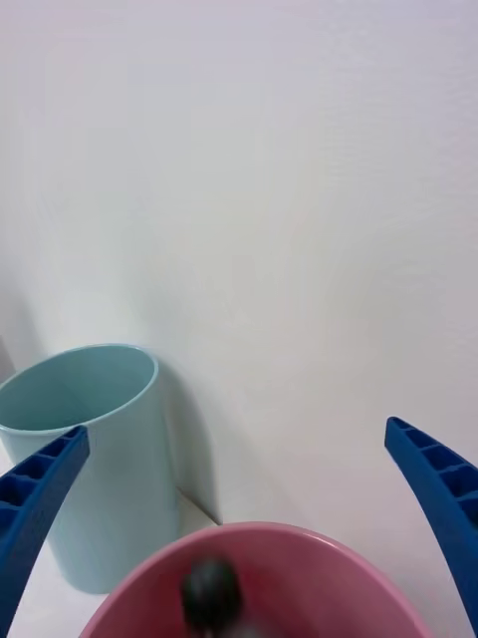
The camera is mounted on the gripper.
> Who's farther from the camera here, pixel (206, 481) or pixel (245, 344)?
Pixel (206, 481)
> Given pixel (449, 125) and pixel (81, 99), return the one closer to the camera.
Pixel (449, 125)
> How far into the scene is pixel (317, 519), counting from the camera in centimeters?
Approx. 34.1 cm
